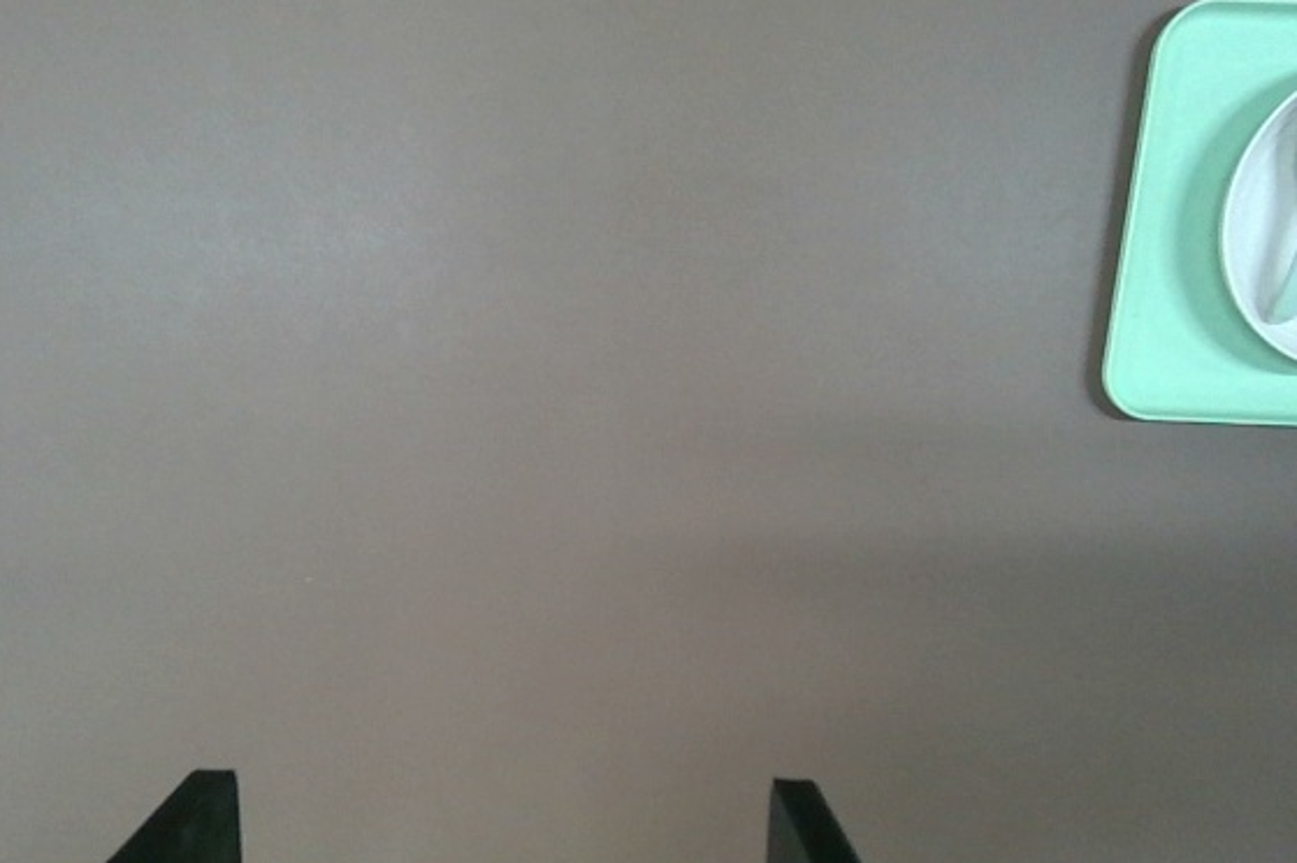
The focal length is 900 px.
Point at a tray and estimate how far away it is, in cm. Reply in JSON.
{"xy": [1186, 363], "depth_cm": 60.5}
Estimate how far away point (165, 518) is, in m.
0.639
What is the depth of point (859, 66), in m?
0.580
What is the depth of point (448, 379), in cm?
61.9
